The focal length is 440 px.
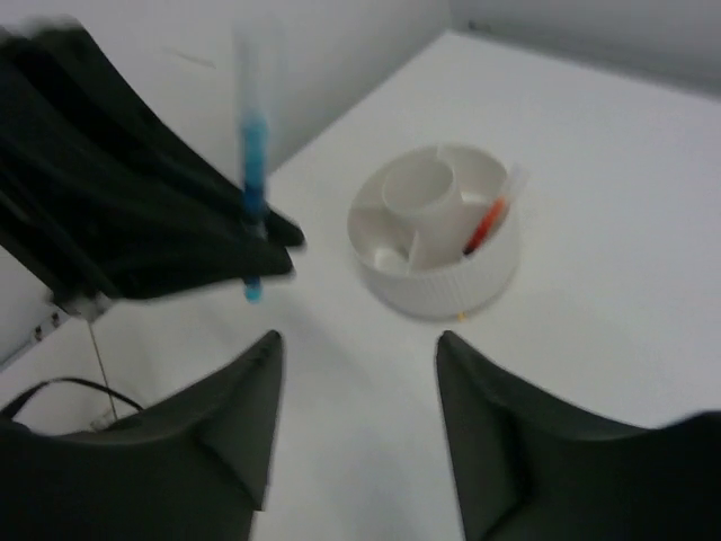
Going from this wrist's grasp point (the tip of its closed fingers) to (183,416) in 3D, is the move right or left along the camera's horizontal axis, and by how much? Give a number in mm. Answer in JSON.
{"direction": "left", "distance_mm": 31}

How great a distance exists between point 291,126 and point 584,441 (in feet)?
2.437

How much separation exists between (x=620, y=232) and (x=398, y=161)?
21.5 centimetres

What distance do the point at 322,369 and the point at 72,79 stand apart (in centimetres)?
32.6

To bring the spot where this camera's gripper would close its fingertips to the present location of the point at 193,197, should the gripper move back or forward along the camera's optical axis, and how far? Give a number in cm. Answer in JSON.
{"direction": "forward", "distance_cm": 4.0}

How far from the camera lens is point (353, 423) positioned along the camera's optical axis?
0.392m

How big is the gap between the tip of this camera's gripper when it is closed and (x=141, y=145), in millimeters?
119

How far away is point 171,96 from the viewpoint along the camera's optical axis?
23.76 inches

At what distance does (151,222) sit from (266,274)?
5.1 centimetres

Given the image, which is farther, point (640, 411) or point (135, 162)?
point (640, 411)

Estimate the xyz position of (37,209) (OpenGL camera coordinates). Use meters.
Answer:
(-0.119, 0.023, -0.158)

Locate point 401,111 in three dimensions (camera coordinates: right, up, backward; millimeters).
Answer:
(51, 230, -625)

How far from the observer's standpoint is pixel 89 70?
0.165m

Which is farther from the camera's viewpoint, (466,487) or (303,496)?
(303,496)

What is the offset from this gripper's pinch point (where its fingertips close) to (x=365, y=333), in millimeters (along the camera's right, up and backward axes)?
(2, -36, -291)

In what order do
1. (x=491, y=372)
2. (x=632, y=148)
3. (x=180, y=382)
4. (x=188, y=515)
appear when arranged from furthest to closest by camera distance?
(x=180, y=382)
(x=632, y=148)
(x=491, y=372)
(x=188, y=515)

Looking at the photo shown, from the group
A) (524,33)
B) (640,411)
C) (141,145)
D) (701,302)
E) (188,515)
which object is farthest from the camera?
(524,33)

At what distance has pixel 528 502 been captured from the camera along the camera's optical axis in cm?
6.7

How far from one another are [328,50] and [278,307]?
44.0cm

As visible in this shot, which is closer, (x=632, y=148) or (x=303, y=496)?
(x=303, y=496)

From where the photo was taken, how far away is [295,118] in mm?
727

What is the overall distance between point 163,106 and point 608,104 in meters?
0.564

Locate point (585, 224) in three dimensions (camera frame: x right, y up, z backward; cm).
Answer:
(20.9, 4.6, -42.0)

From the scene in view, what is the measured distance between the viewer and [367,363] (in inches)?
16.53

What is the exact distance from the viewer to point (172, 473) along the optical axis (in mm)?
62

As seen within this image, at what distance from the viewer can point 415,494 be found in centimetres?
34.1

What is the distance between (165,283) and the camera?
0.202m
